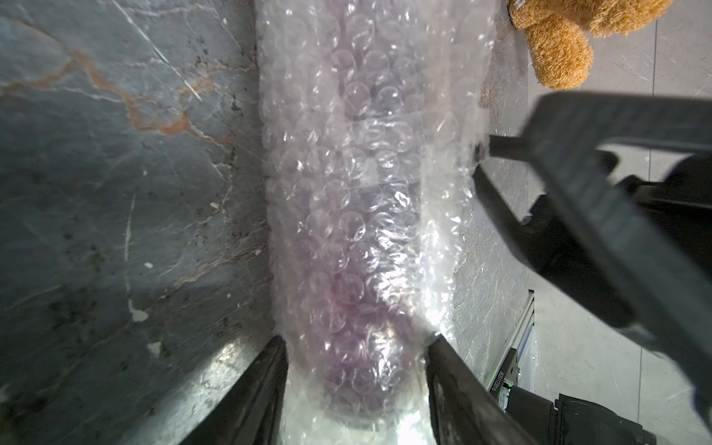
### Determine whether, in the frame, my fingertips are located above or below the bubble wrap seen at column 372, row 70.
below

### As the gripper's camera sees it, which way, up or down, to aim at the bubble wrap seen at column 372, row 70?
up

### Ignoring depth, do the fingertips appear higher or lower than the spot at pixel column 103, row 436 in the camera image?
higher

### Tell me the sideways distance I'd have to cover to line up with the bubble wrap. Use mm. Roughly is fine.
5 right

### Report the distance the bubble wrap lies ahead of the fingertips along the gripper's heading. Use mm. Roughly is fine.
23

